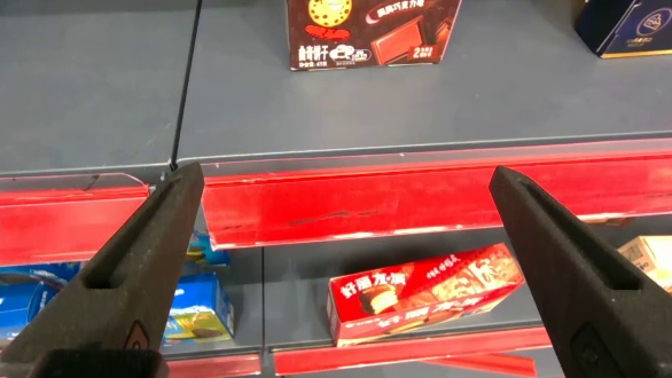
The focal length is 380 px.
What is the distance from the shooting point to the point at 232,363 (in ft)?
1.604

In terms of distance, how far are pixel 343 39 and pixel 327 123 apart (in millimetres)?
47

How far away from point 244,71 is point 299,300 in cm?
40.3

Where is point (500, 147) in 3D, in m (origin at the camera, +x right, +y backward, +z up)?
(0.082, -0.190, 0.021)

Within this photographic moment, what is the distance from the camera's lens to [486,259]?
0.478 m

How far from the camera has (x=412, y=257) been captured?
1.901 feet

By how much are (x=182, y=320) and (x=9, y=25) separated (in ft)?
1.074

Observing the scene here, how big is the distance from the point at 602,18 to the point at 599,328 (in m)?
0.221

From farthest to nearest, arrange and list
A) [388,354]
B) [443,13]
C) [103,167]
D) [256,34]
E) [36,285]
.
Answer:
[388,354]
[36,285]
[256,34]
[443,13]
[103,167]

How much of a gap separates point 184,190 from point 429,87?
153mm

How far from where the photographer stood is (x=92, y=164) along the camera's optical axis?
172 mm

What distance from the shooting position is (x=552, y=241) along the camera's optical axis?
0.305ft

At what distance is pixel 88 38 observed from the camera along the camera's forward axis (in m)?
0.222

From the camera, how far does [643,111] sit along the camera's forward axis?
20.5cm

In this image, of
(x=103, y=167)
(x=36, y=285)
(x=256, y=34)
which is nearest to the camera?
(x=103, y=167)

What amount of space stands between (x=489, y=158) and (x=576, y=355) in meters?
0.120

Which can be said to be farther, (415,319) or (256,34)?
(415,319)

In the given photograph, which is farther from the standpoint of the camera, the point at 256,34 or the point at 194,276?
the point at 194,276

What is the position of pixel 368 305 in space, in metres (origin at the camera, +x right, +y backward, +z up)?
(0.038, -0.441, -0.137)

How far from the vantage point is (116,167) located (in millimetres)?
172

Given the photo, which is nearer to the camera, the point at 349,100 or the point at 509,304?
the point at 349,100

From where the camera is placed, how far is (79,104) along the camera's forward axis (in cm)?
19.2

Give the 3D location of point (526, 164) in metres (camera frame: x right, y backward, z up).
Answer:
(0.095, -0.188, 0.012)
